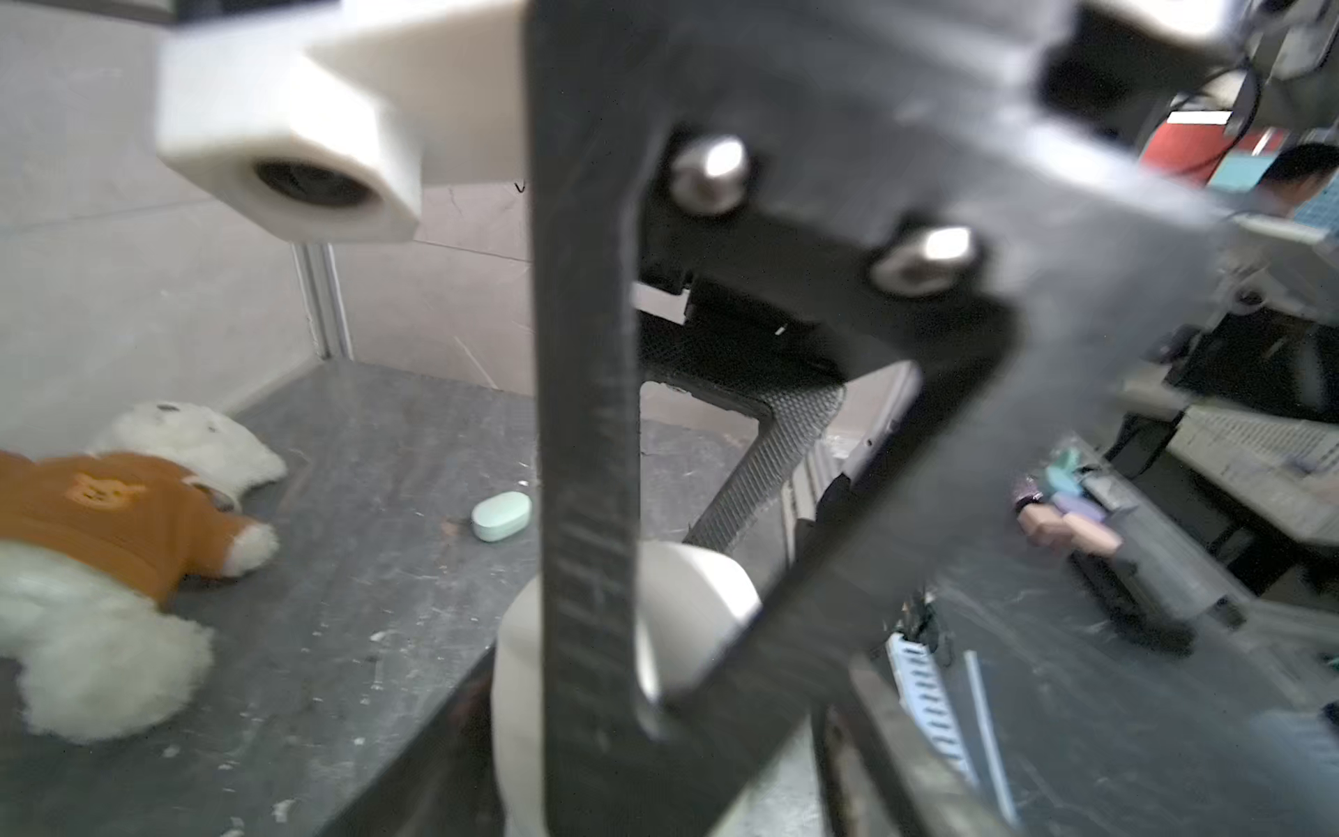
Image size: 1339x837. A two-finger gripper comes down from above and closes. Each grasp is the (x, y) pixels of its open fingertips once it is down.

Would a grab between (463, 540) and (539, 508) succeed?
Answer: Yes

